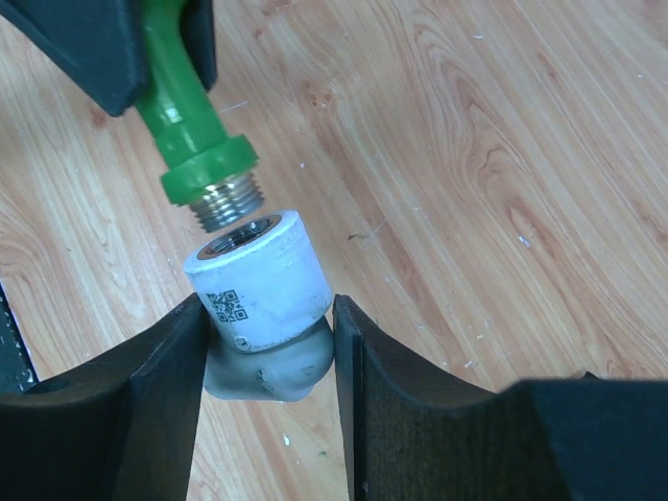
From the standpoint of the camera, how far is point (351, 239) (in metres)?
0.327

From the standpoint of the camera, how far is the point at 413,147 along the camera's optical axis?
342 millimetres

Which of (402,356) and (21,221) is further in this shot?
(21,221)

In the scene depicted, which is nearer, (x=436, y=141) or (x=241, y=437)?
(x=241, y=437)

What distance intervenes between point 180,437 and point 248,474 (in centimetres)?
21.9

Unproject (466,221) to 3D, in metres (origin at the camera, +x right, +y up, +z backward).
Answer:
(0.095, 0.021, -0.335)

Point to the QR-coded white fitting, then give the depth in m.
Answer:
(260,280), 0.115 m

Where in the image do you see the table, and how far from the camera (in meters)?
[498,157], 0.346 meters

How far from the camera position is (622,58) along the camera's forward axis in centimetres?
36.7

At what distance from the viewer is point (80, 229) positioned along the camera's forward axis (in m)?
0.313

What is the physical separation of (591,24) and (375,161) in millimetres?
207

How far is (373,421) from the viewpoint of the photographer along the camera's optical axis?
0.267ft

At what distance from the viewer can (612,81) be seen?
363mm

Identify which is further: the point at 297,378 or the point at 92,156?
the point at 92,156

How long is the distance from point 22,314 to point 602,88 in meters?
0.465

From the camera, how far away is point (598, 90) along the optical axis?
361 mm

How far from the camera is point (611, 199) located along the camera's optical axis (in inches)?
13.64

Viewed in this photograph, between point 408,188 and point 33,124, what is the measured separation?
29.2 cm

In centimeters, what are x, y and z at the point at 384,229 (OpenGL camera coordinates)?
(3.6, 1.6, -33.0)
